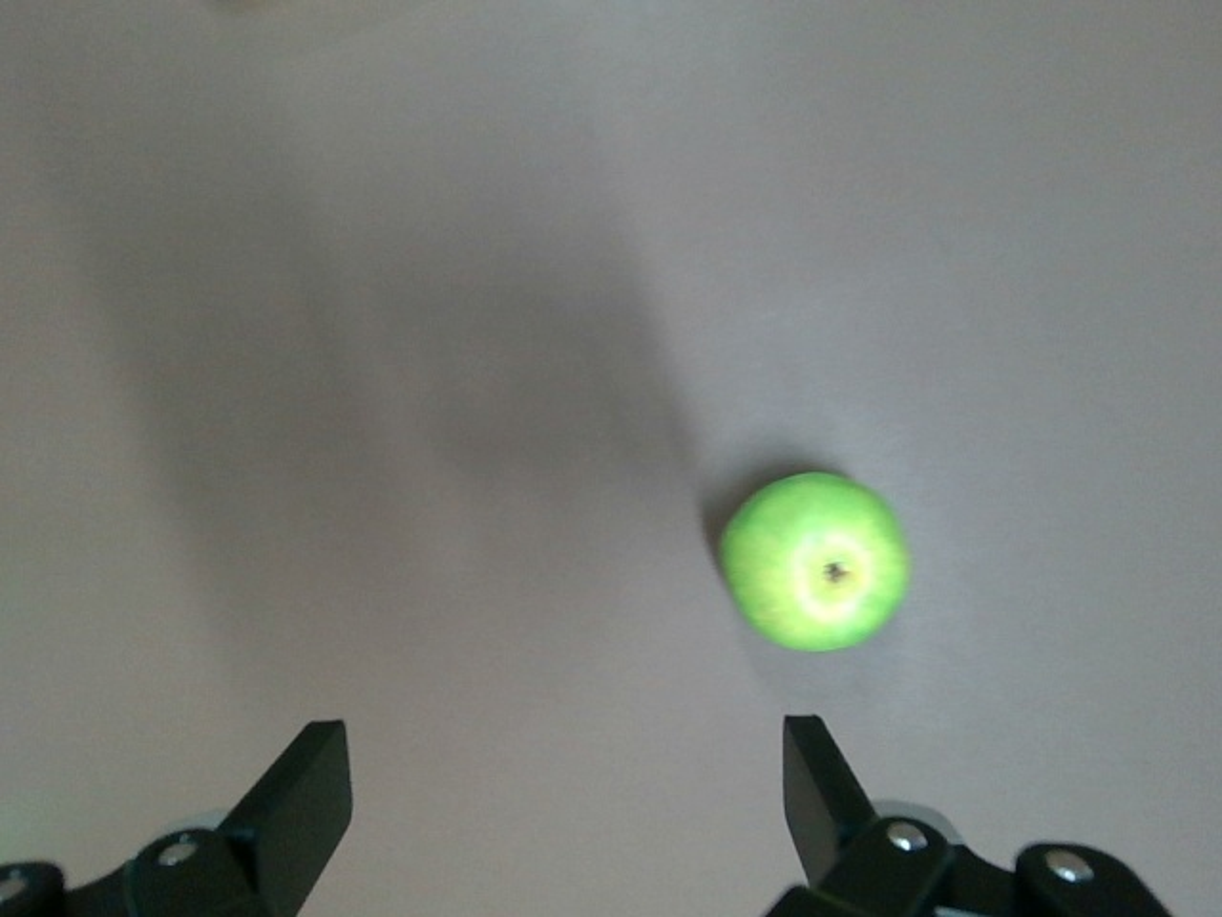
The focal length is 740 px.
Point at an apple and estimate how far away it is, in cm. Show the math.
Location: (812, 549)
Edges: (776, 481), (857, 643)
Span in the image = sqrt((857 - 776)**2 + (643 - 481)**2) = 181 px
True span ~ 7.3 cm
Depth = focal length * true span / span in the image = 740 * 7.3 / 181 = 29.8 cm
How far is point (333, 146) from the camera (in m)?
0.38
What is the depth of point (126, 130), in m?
0.39
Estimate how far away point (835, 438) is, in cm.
35.3
